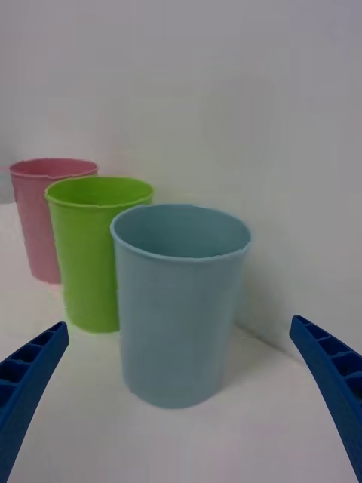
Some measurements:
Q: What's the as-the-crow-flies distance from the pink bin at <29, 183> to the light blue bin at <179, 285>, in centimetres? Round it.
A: 37 centimetres
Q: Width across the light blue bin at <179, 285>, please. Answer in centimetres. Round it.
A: 14 centimetres
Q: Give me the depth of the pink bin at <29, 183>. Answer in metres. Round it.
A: 0.51 metres
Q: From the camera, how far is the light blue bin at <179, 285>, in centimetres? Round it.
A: 29 centimetres
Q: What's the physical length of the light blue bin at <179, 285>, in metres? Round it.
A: 0.27 metres
